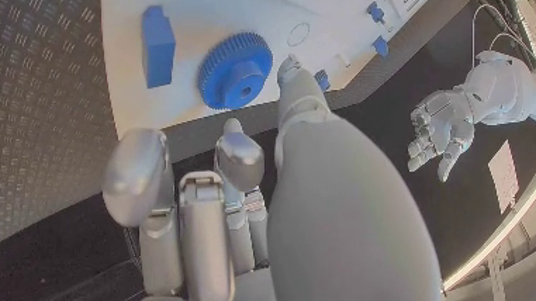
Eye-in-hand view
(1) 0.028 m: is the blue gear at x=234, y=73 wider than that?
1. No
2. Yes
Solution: 2
